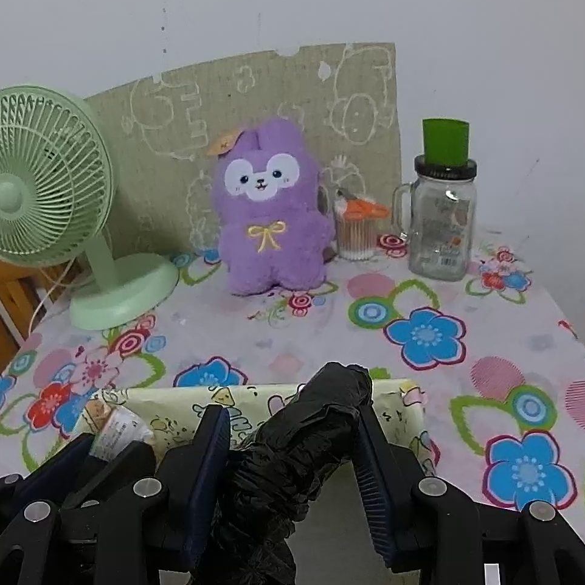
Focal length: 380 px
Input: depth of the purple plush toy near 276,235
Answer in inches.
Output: Around 16.3 inches.
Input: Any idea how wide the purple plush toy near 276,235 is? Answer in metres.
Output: Around 0.119 metres.
